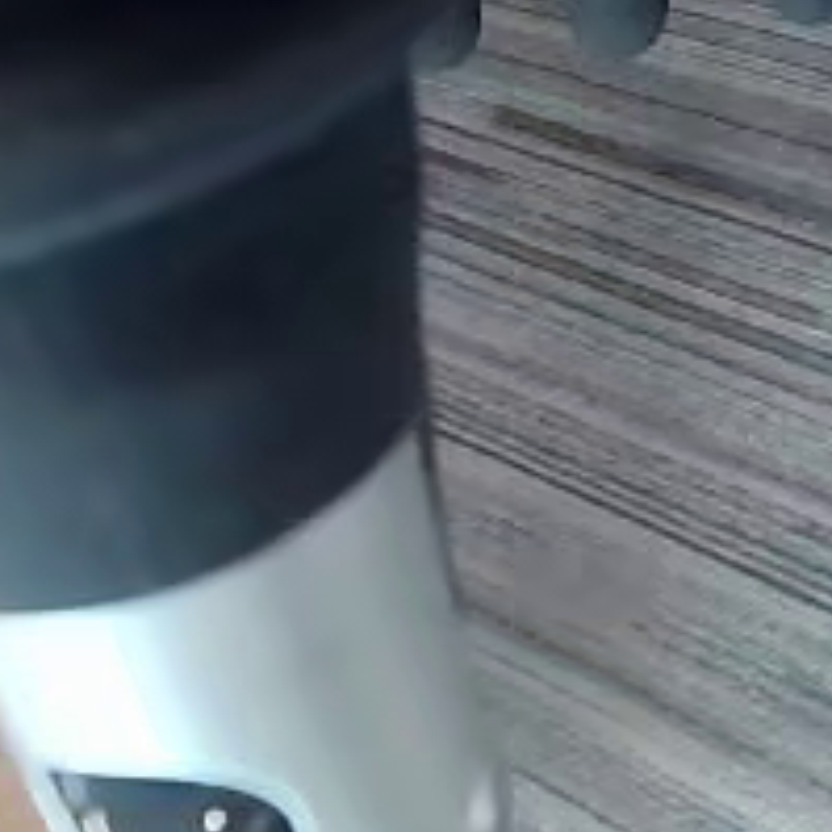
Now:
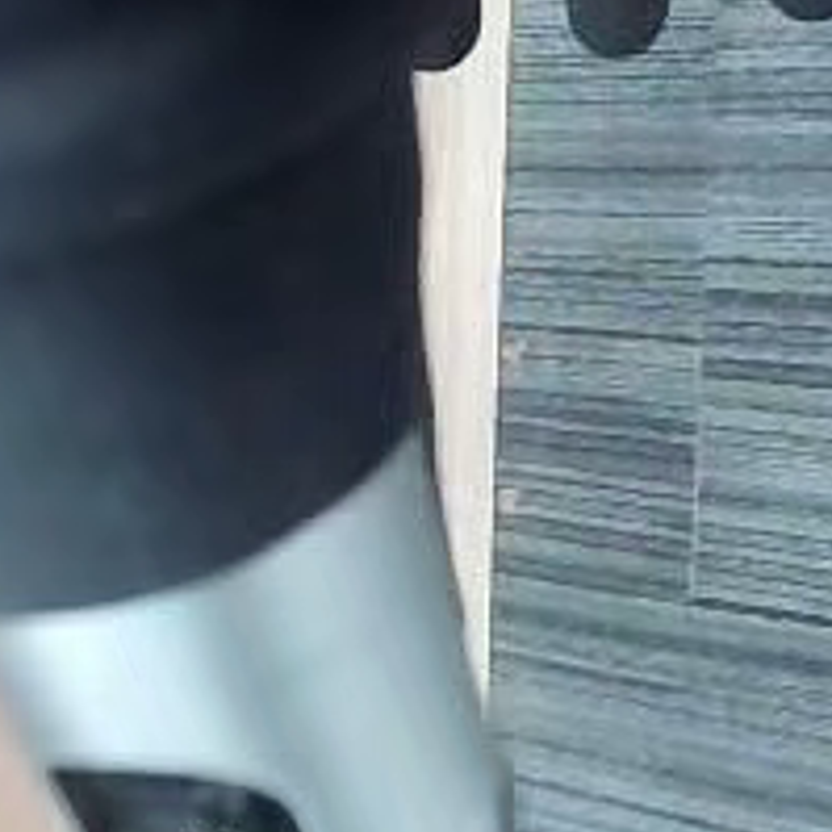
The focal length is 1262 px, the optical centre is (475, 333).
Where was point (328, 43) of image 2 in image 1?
on the gripper
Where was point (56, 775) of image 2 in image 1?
on the gripper
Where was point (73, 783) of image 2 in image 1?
on the gripper
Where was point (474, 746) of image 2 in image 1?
on the gripper
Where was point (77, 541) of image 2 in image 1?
on the gripper
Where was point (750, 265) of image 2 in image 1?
hidden
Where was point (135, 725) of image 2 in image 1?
on the gripper
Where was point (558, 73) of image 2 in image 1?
out of view
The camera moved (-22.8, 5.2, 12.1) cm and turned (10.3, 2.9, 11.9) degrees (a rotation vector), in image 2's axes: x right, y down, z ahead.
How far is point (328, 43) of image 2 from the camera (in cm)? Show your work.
Match in image 1: it moves with the camera, so can't triangulate
Depth by eye ≈ 5.2 cm
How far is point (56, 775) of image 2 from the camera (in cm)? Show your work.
Match in image 1: it moves with the camera, so can't triangulate
Depth by eye ≈ 6.5 cm
